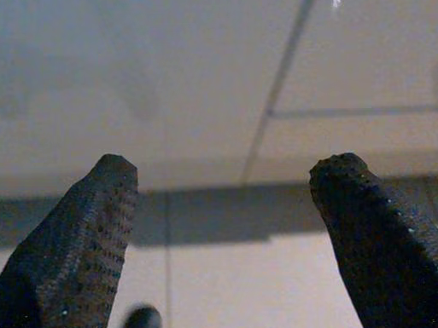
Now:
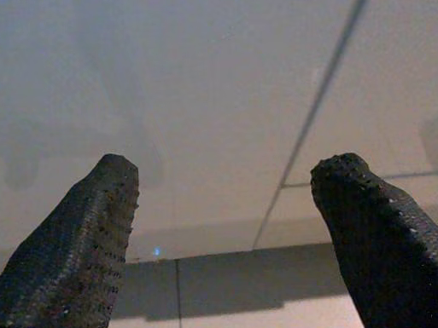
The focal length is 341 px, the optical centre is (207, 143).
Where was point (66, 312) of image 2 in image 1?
on the gripper
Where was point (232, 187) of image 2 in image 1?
[215, 115]
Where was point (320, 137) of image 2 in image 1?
[310, 60]
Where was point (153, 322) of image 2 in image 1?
[142, 249]
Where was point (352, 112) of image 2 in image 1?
[346, 29]
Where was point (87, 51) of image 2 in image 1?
out of view
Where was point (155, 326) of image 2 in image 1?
[144, 253]
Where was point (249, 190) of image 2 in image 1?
[233, 120]
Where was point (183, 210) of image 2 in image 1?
[164, 138]
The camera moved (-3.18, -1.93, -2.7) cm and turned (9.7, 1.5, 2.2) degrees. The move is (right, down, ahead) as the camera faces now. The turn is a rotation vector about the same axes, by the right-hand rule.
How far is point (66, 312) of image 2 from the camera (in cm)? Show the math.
Same point in image 1: it moves with the camera, so can't triangulate
Depth ≈ 5.7 cm
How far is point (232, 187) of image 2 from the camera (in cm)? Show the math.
Same point in image 1: (215, 115)
Lens distortion: small
Without the rotation = (215, 115) rotated by (-9.7, -1.5, -2.2) degrees = (206, 173)
Disparity in x = 206 - 232 = -26 px
Pixels from centre = 206 - 207 = -1 px
Depth = (focal length * move right - pixels from centre * move ahead) / disparity = (341 * (-3.18) - (-1) * (-2.7)) / (-26) = (-1084.38 - 2.7) / (-26) = -1087.08 / (-26) = 41.8 cm
